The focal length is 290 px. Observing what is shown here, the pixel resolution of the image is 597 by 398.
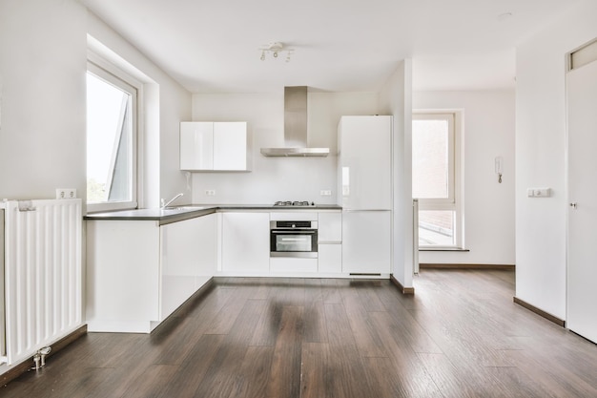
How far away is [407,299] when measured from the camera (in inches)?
121

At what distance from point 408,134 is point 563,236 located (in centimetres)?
164

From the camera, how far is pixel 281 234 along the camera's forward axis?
3.79 meters

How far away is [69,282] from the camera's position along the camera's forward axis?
204cm

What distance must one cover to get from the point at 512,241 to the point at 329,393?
402 centimetres

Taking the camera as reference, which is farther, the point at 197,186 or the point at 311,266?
the point at 197,186

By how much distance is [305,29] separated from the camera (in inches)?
105

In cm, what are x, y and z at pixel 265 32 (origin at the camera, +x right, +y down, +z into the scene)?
(-31, -154, 274)

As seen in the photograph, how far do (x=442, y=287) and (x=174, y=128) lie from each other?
3906 mm

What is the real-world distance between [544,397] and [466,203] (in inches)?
124

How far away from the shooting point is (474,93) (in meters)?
4.29

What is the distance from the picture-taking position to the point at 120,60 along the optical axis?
283cm

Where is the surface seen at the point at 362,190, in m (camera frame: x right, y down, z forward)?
(0.80, -0.11, 3.67)

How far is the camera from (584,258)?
7.26 feet

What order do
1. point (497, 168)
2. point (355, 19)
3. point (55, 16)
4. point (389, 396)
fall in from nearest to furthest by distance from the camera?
point (389, 396), point (55, 16), point (355, 19), point (497, 168)

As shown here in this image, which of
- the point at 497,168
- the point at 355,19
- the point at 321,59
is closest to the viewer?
the point at 355,19

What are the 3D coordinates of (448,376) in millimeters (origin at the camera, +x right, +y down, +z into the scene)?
(880, 1039, 1728)

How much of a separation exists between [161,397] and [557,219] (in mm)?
3148

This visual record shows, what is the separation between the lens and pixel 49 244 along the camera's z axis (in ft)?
6.18

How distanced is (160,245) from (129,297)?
464 millimetres

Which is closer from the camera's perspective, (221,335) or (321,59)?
(221,335)

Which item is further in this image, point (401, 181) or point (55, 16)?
point (401, 181)

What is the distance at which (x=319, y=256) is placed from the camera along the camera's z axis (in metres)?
3.75
